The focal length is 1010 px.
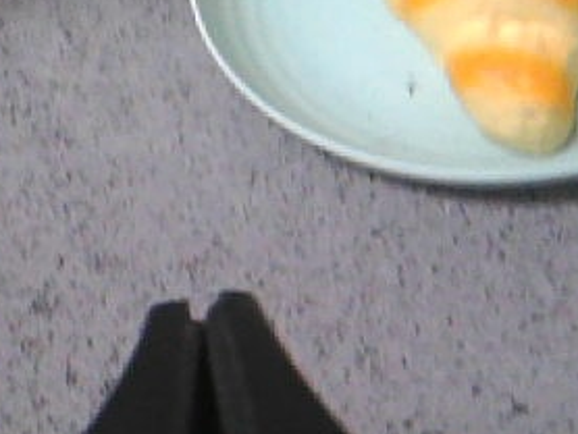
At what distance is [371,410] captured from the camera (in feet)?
0.928

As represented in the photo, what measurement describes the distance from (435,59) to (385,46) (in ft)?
0.056

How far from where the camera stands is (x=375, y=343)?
291 mm

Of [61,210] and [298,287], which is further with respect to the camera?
[61,210]

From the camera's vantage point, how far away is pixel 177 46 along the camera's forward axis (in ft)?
1.168

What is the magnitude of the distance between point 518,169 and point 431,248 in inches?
1.32

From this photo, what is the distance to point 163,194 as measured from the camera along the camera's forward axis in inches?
12.87

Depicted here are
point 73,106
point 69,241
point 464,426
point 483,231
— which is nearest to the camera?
point 464,426

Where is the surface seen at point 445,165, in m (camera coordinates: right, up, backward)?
(0.046, 0.015, -0.303)

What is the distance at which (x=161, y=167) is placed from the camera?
33.2 centimetres

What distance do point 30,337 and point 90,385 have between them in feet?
0.087

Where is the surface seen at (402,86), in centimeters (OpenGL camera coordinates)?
(3.6, 4.2, -32.6)

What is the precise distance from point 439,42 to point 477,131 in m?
0.029

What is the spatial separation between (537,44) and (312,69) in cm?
7.6

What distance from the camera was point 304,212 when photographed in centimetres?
31.4

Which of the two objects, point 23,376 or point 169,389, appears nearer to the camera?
point 169,389

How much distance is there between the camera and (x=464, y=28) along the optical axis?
29.8cm

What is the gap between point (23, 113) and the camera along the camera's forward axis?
354 millimetres

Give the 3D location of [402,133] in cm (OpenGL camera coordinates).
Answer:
(3.5, 2.6, -31.6)

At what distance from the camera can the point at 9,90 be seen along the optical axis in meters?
0.360

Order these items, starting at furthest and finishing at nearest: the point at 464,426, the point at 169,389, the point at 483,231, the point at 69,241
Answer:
the point at 69,241, the point at 483,231, the point at 464,426, the point at 169,389

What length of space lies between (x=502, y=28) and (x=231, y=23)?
9.4 centimetres

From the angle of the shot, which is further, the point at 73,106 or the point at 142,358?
the point at 73,106
